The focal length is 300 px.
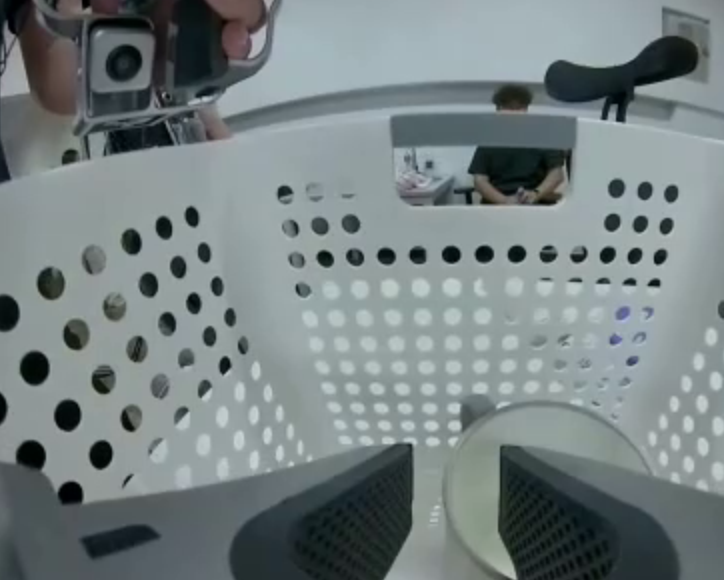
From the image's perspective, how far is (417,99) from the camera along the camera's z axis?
85.56 inches

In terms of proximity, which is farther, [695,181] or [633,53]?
[633,53]

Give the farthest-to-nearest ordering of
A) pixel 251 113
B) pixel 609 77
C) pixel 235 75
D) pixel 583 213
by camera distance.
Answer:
pixel 251 113 > pixel 609 77 > pixel 235 75 > pixel 583 213

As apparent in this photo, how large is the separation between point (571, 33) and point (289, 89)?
7.565 feet

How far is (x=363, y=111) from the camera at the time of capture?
93.40 inches

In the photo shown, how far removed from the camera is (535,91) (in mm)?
1777

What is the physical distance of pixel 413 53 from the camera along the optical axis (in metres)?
1.981

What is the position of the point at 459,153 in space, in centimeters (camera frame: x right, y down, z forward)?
(73.1, -112.1, 224.2)

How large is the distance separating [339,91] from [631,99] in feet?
7.996

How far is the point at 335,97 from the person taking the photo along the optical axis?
2.396 m

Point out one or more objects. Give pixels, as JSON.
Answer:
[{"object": "cup", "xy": [545, 429]}]

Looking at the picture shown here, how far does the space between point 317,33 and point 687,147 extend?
2.974 metres

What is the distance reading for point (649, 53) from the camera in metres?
0.286

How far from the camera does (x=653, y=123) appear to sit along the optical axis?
1468 millimetres

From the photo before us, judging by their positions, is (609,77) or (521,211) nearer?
(521,211)

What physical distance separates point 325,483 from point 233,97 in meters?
3.442

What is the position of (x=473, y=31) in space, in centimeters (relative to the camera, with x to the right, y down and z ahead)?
(67.7, -192.8, 173.9)

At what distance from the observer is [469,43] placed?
5.881 ft
